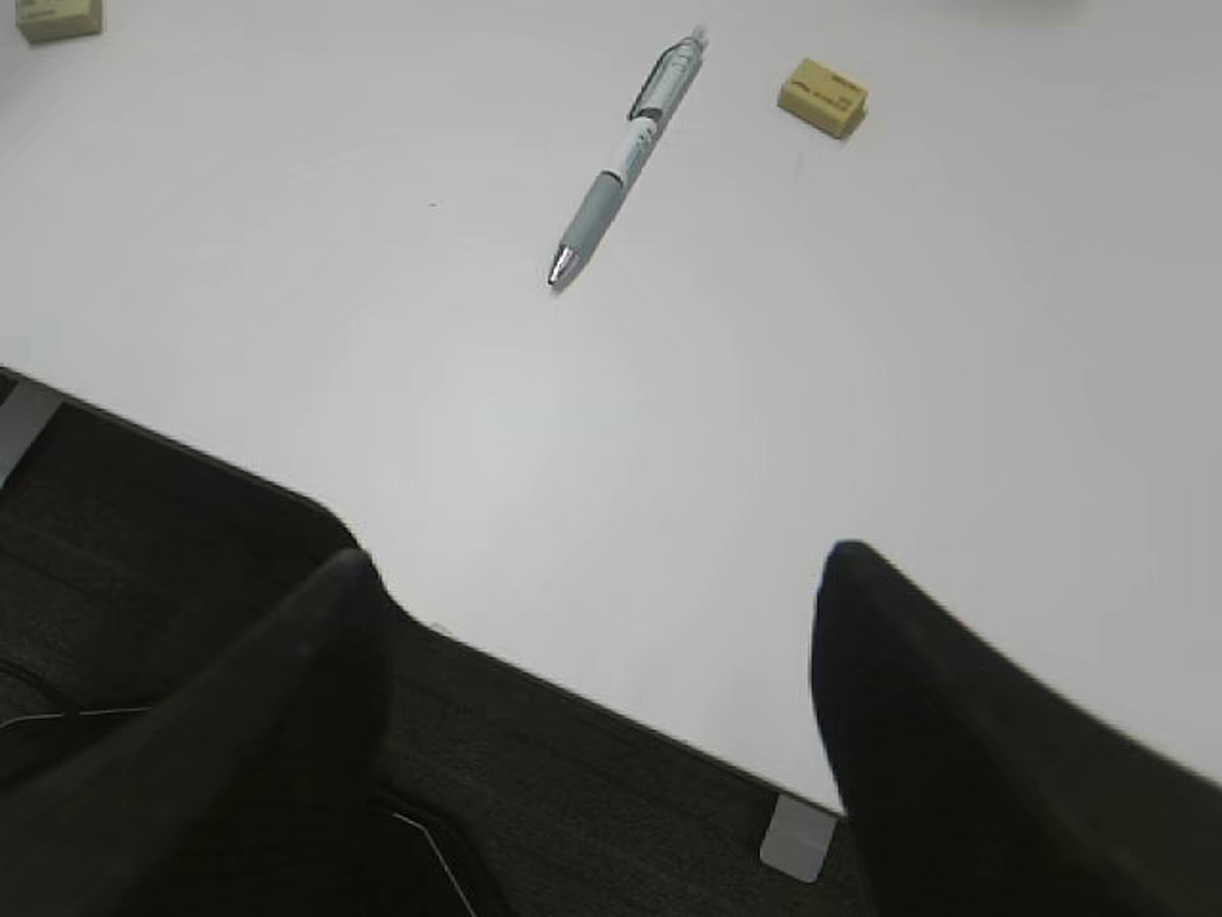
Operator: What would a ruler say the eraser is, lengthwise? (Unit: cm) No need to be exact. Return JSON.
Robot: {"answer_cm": 4}
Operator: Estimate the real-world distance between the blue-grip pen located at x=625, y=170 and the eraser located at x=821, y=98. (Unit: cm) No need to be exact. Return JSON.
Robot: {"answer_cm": 9}
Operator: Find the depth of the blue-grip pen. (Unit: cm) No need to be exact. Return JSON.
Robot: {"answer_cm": 38}
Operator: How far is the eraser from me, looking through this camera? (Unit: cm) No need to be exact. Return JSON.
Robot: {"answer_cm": 40}
